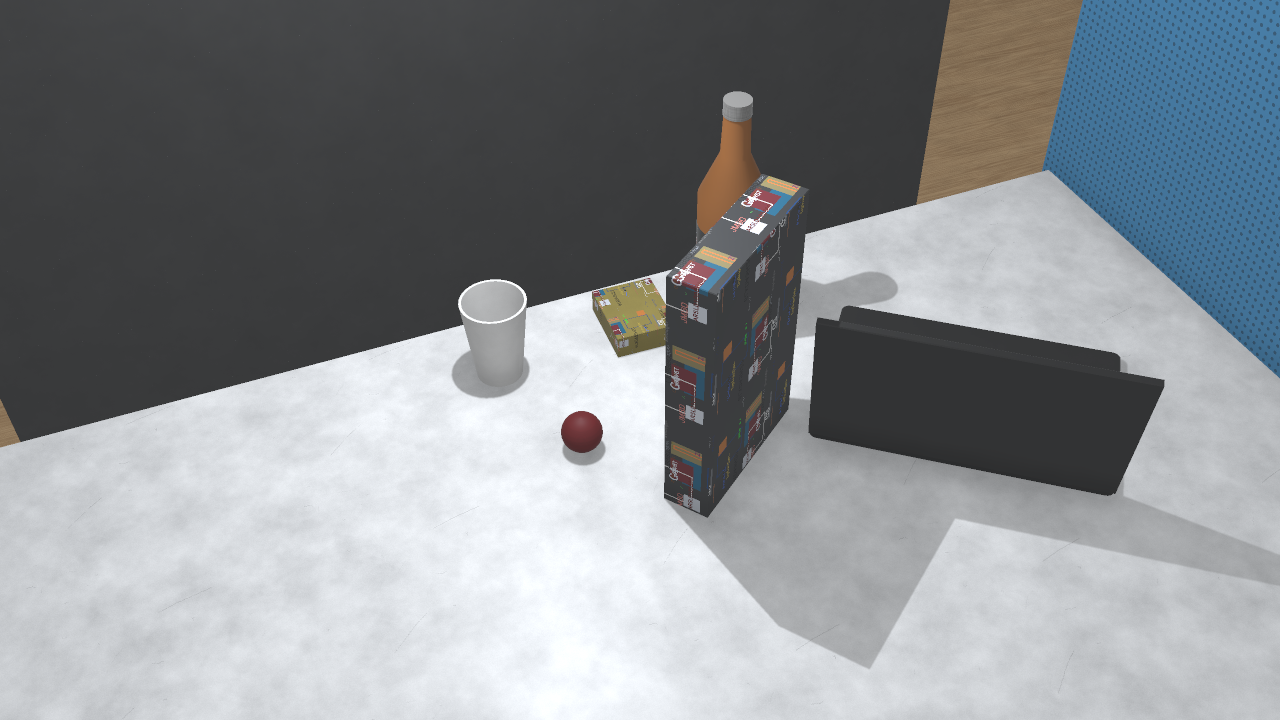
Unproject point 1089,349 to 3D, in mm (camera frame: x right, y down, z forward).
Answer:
(502, -12, 1479)

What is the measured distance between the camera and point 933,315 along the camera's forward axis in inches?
60.68

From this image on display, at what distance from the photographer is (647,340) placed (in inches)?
58.66

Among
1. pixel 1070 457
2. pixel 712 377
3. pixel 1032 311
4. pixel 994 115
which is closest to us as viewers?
pixel 712 377

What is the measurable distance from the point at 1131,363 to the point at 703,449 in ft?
1.782

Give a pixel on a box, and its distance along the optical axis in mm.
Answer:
[631,316], 1500 mm

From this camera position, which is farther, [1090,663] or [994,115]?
[994,115]

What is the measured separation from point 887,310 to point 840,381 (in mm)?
275

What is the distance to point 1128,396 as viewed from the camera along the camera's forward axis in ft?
3.925

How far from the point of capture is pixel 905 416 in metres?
1.319

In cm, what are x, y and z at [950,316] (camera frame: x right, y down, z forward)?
(36.1, -5.1, 154.0)

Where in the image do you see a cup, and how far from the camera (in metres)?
[497, 338], 1.399 metres

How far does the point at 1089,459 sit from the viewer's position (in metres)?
1.292

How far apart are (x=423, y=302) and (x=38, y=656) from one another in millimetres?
800

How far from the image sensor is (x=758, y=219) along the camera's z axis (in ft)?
3.932

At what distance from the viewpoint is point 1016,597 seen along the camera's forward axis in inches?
49.02

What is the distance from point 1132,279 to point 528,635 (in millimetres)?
859

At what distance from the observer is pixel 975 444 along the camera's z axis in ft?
4.347

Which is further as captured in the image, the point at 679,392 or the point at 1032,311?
the point at 1032,311
